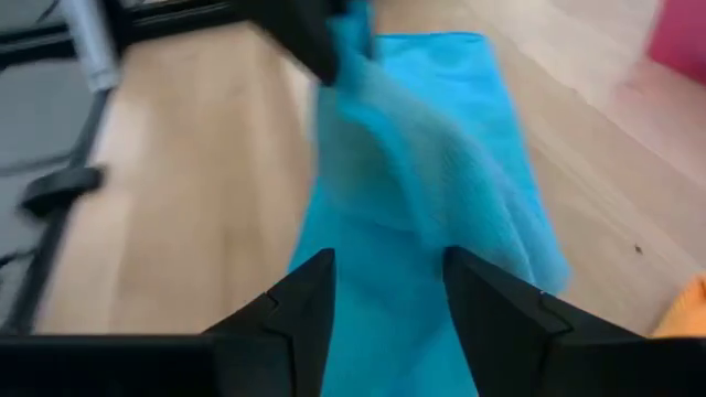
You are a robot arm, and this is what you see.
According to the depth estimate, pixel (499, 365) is 74 millimeters from the camera.
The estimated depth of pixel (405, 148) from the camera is 102 millimeters.
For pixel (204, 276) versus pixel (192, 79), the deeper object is pixel (192, 79).
